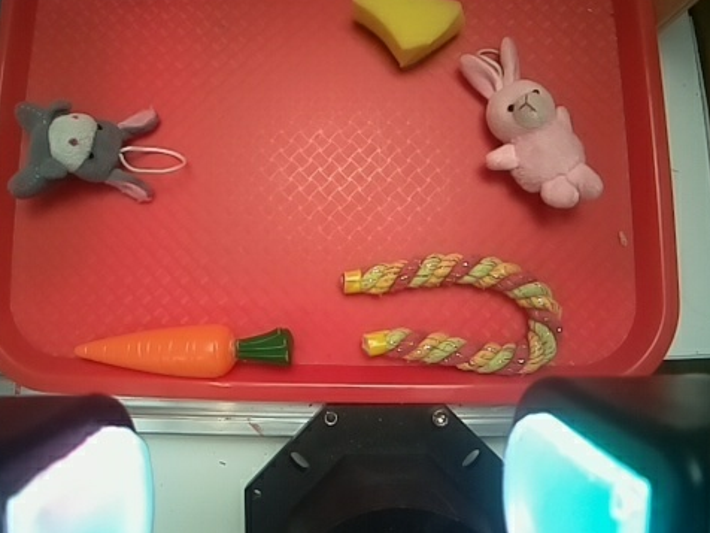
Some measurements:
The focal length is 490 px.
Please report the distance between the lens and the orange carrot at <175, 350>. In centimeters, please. About 27.9 centimeters.
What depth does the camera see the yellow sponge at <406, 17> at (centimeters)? About 29.4 centimeters.
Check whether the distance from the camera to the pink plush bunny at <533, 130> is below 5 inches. No.
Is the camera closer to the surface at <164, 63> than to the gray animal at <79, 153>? No.
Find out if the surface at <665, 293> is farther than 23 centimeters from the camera Yes.
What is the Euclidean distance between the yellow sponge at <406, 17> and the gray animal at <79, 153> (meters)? About 0.210 meters.
